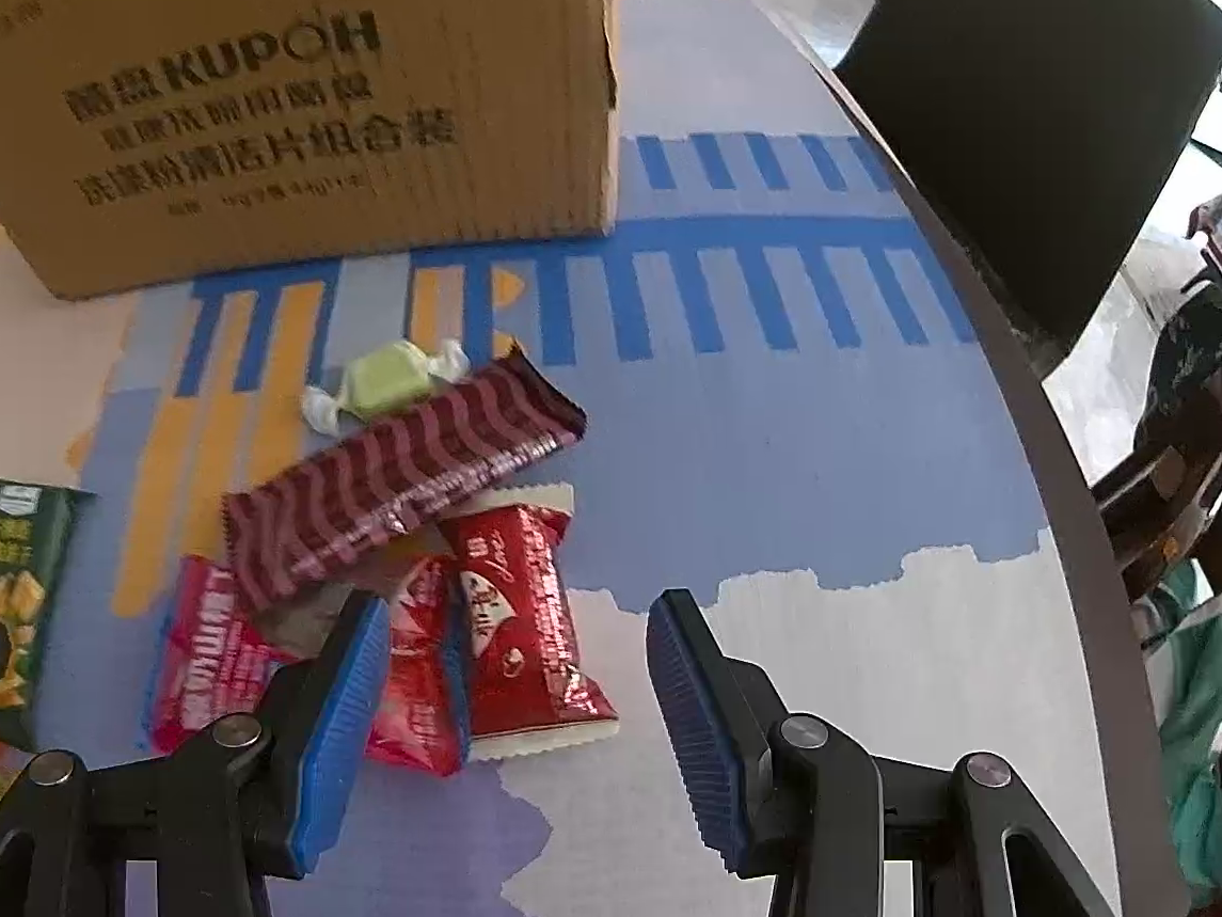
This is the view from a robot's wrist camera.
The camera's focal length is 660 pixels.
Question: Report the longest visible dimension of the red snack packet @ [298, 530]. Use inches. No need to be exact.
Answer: 4 in

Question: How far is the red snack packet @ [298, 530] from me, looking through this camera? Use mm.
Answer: 156 mm

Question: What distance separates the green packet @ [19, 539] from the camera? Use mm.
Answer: 163 mm

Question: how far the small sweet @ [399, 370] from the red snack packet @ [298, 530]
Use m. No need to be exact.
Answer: 0.06 m

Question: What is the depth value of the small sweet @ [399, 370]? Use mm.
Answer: 185 mm

